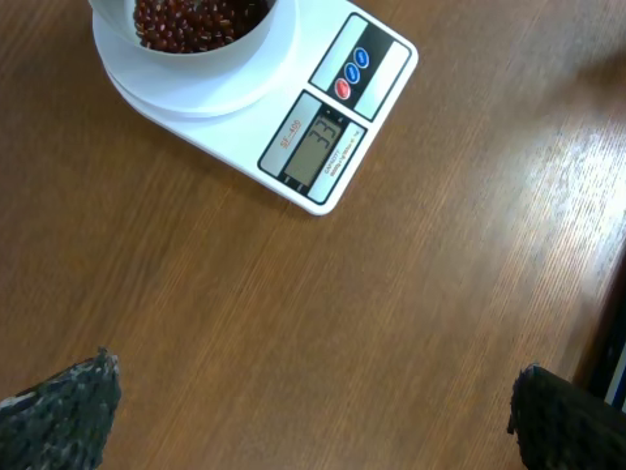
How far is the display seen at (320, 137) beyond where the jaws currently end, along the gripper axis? Still 23.6 cm.
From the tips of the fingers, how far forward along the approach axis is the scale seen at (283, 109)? 24.2 cm in the pointing direction.
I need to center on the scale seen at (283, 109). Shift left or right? I'd say left.
